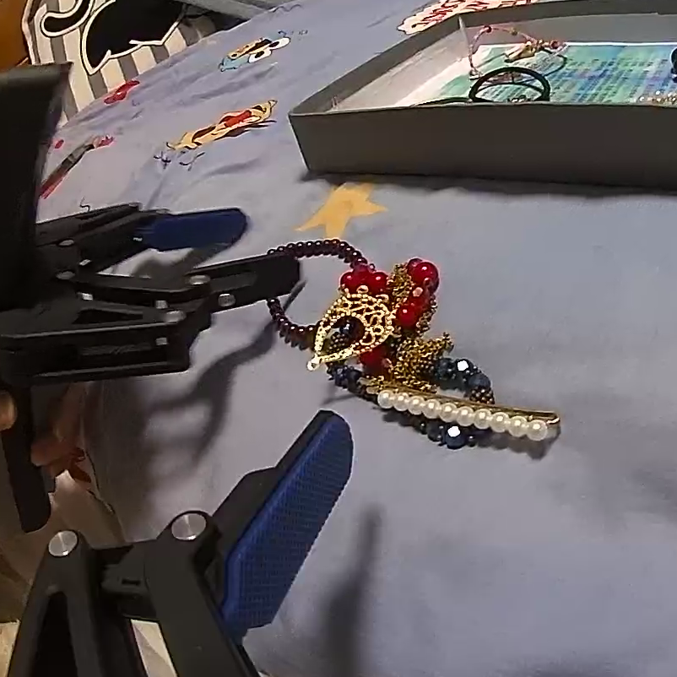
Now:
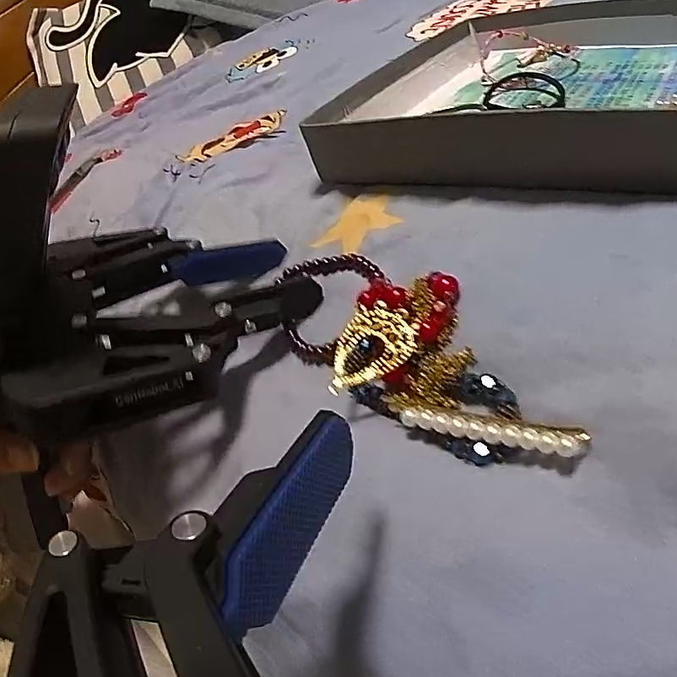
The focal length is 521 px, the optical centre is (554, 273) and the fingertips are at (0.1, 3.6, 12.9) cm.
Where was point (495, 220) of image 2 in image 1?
[478, 210]
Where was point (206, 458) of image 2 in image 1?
[193, 445]
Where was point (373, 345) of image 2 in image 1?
[353, 328]
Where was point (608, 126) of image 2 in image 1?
[590, 120]
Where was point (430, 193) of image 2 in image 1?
[414, 183]
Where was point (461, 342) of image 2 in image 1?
[438, 328]
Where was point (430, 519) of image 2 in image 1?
[407, 504]
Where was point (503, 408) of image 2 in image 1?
[477, 393]
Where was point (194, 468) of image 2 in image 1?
[180, 453]
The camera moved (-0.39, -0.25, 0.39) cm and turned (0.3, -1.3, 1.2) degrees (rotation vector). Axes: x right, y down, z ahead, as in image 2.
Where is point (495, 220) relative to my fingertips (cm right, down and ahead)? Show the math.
In image 1: (478, 210)
Lens distortion: small
Without the rotation = (478, 210) rotated by (-0.3, 1.3, -1.2) degrees = (489, 214)
Parallax in x = 489 - 495 = -6 px, too small to triangulate
Depth ≈ 20.1 cm
Right of the camera = (x - centre x) × depth / focal length = (495 - 554) × 20.1 / 521 = -2.3 cm
Down from the camera = (y - centre y) × depth / focal length = (220 - 273) × 20.1 / 521 = -2.0 cm
From the fingertips = (right, down, depth) - fingertips = (-2.3, -2.0, 20.1) - (0.1, 3.6, 12.9) = (-2.4, -5.6, 7.2) cm
Between the fingers? no
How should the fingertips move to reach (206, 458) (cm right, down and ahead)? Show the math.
In image 1: (193, 445)
Lens distortion: too large to triangulate
Depth ≈ 15.5 cm
Right of the camera ≈ -13.1 cm
Down from the camera ≈ 7.0 cm
From the fingertips = (right, down, depth) - fingertips = (-13.1, 7.0, 15.5) - (0.1, 3.6, 12.9) = (-13.2, 3.4, 2.6) cm
Between the fingers? no
